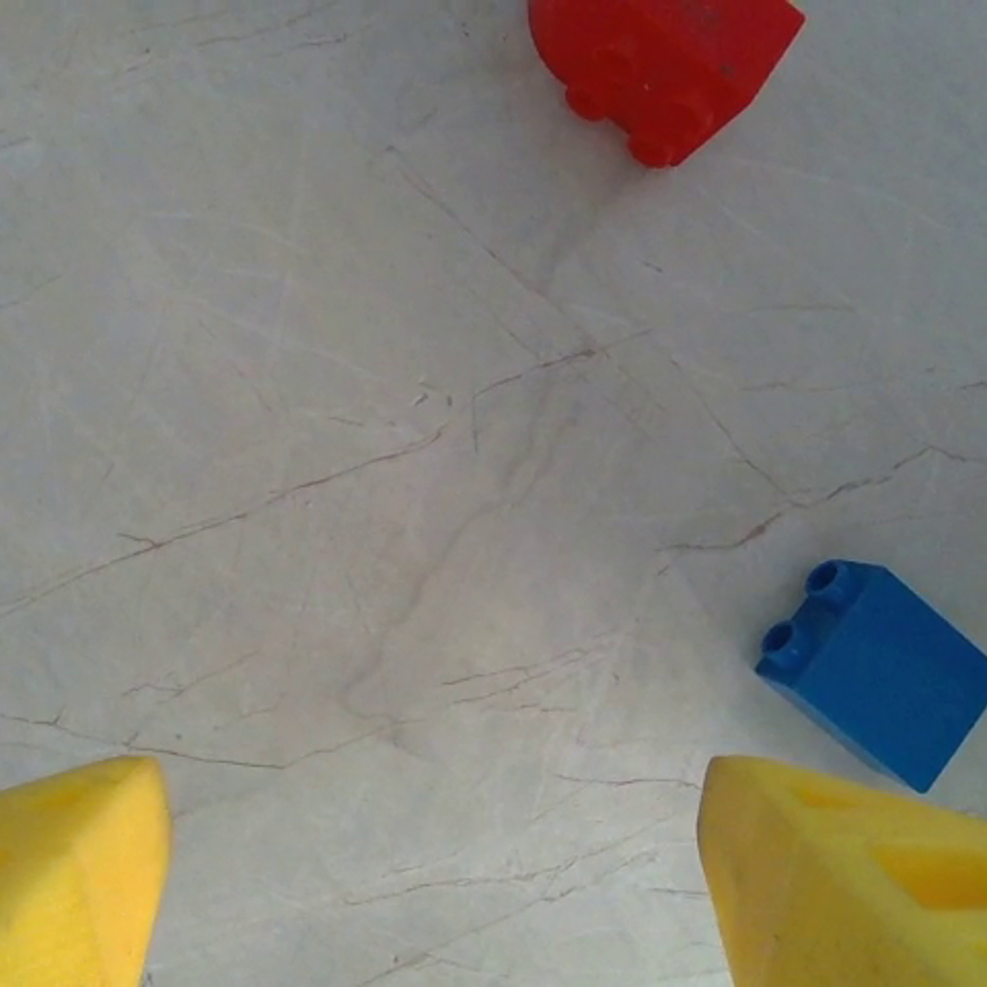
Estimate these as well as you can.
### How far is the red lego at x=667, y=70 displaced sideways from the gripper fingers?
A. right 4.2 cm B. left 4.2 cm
A

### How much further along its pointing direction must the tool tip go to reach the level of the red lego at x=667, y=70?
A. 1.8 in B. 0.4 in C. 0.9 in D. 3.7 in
D

